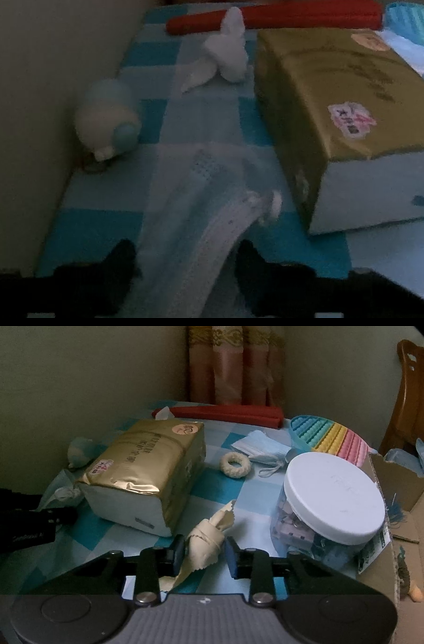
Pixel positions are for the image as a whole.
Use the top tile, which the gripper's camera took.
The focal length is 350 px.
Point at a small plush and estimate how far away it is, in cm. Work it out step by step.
Position in the image: (108, 120)
Opposite edges: (92, 84), (122, 154)
Size in pixels = √((122 − 92)² + (154 − 84)²) = 76 px
True size ≈ 4.7 cm
Distance = focal length × true size / size in pixels = 350 × 4.7 / 76 = 21.6 cm
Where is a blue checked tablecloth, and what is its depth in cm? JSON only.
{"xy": [152, 57], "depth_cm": 32.4}
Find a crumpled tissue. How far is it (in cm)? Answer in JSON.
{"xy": [228, 52], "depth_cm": 26.7}
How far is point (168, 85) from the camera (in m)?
0.284
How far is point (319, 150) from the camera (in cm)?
13.9
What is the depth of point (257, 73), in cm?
23.9
